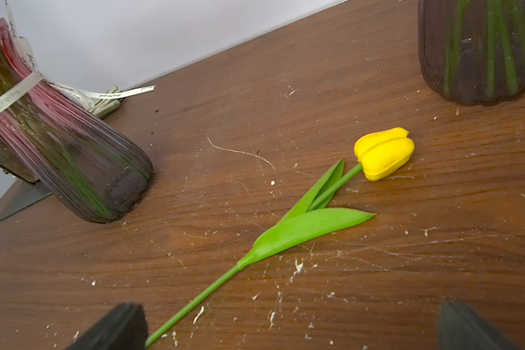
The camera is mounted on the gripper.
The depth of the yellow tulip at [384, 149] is 24.9 centimeters.
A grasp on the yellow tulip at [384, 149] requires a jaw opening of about 4.2 centimeters.
